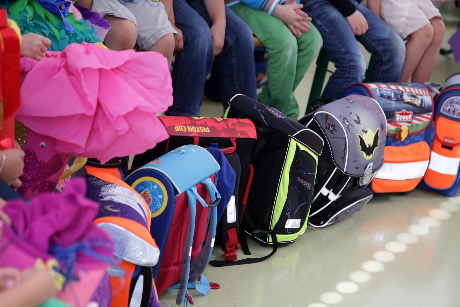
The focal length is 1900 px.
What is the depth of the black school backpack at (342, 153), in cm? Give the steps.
Opposite edges: (341, 98), (341, 220)
Actual span ≈ 36.8 cm
Span in the image = 220 - 98 = 122 px
Depth = focal length × actual span / span in the image = 1900 × 36.8 / 122 = 573.1 cm
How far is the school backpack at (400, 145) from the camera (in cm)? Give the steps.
Opposite edges: (388, 83), (388, 193)
Actual span ≈ 34.2 cm
Span in the image = 193 - 83 = 110 px
Depth = focal length × actual span / span in the image = 1900 × 34.2 / 110 = 590.7 cm
